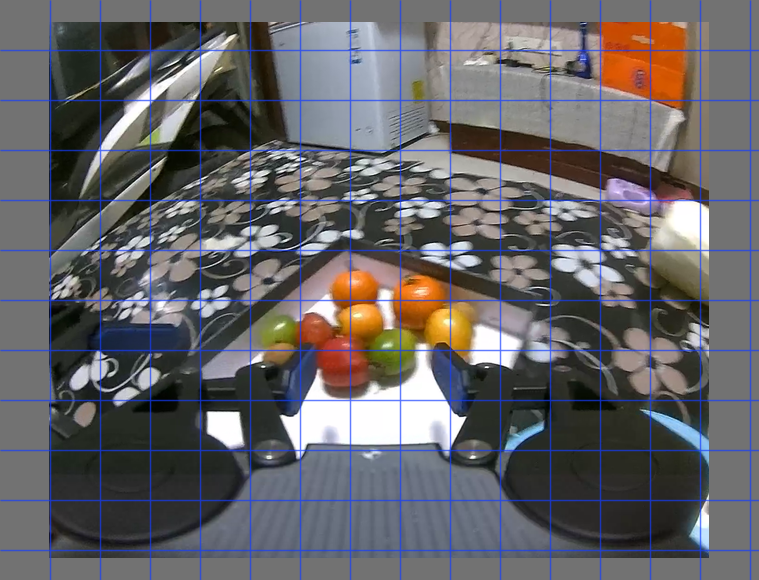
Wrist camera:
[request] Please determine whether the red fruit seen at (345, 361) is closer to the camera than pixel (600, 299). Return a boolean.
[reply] True
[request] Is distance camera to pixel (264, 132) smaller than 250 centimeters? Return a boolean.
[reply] True
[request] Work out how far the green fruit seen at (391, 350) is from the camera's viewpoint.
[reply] About 21.8 centimeters.
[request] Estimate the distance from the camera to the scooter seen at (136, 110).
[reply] About 76.6 centimeters.
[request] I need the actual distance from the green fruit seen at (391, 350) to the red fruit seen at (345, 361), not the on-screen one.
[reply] About 3.0 centimeters.
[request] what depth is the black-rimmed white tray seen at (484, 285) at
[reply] About 24.1 centimeters.
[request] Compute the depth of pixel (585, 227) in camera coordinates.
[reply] About 35.5 centimeters.
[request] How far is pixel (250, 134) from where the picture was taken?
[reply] About 129.2 centimeters.
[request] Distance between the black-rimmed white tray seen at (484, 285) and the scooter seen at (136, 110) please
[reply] About 112.1 centimeters.
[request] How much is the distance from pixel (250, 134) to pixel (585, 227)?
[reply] About 135.9 centimeters.
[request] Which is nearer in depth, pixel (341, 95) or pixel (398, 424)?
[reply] Pixel (398, 424).
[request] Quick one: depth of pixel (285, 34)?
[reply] About 161.9 centimeters.
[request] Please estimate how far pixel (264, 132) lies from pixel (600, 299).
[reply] About 145.2 centimeters.
